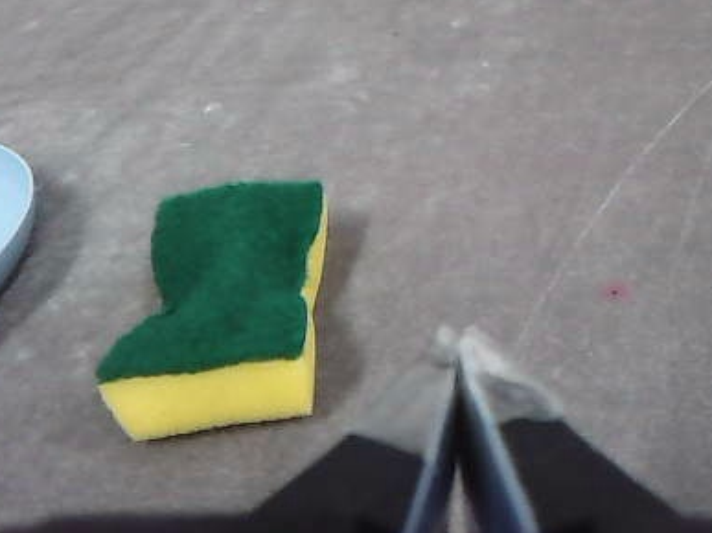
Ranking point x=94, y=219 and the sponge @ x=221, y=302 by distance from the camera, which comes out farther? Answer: Point x=94, y=219 is further.
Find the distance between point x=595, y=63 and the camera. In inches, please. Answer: Maybe 17.4 in.
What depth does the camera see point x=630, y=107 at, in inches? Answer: The camera is 15.7 in from point x=630, y=107.
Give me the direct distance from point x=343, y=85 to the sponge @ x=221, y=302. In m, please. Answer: It comes to 0.220 m.
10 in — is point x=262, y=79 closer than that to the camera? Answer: no
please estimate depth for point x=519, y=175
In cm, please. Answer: Maybe 37.5 cm.
